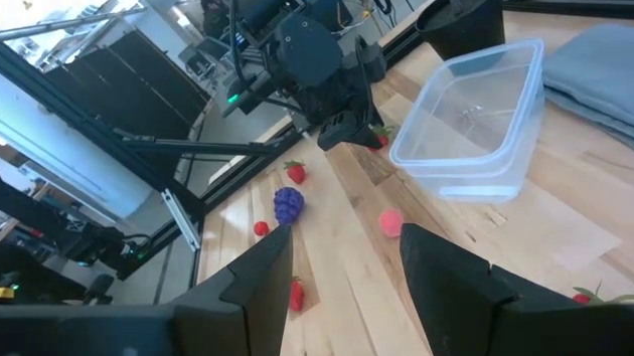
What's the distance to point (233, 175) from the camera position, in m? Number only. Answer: 0.775
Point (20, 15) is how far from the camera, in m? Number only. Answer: 3.610
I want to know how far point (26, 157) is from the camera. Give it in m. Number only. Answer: 3.496
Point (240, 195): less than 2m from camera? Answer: yes
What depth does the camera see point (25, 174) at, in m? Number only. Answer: 3.501
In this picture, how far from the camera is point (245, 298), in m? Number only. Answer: 0.060
